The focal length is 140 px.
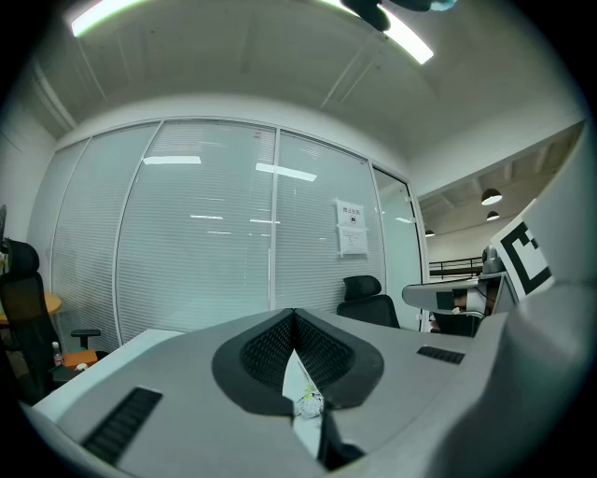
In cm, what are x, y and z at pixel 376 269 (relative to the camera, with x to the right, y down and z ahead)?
(76.7, 30.0, 125.2)

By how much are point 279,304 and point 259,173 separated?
97.3 cm

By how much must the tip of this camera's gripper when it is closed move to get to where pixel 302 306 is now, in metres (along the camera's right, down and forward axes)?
(0.028, 0.427, 0.825)

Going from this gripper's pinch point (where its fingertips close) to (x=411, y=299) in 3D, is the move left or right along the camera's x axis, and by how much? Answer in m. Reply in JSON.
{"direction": "right", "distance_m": 0.135}

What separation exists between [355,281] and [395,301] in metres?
0.88

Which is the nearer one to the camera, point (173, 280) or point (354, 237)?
point (173, 280)

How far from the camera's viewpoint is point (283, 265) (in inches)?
37.36

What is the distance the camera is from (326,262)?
1071mm

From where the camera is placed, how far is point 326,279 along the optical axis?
1042 millimetres

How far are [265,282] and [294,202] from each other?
626mm

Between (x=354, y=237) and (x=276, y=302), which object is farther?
(x=354, y=237)

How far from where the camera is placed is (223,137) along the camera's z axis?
3.161ft

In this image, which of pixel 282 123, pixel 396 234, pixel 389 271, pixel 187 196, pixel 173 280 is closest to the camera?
pixel 173 280

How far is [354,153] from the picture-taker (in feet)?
4.75

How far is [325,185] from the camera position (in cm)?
120.9

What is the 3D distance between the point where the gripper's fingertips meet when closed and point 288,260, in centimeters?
86.7

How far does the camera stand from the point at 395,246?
1.49 m

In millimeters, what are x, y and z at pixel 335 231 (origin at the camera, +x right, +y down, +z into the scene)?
(315, -55, 1153)

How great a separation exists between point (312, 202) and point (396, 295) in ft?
4.75

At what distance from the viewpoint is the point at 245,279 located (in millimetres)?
844

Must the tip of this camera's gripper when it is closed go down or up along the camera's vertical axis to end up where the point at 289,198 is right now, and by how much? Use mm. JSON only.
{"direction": "up", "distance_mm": 364}

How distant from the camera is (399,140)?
82.57 inches

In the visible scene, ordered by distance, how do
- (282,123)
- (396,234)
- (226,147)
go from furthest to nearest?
(396,234)
(282,123)
(226,147)

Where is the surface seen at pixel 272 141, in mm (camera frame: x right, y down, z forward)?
(-223, -877, 1114)

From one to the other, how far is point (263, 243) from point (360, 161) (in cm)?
148.4

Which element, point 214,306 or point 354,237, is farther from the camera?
point 354,237

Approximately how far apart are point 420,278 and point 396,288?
0.69 m
